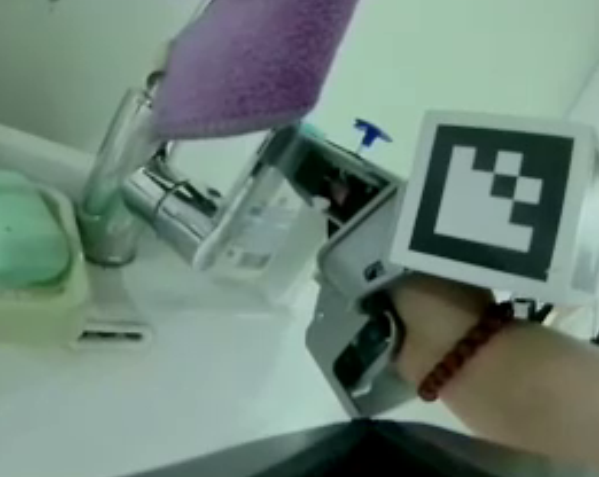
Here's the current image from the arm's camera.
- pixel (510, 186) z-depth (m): 0.10
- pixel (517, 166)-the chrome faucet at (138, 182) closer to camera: pixel (517, 166)
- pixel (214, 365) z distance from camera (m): 0.23
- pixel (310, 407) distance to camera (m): 0.26
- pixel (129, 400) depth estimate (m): 0.19
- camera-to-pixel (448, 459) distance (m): 0.07
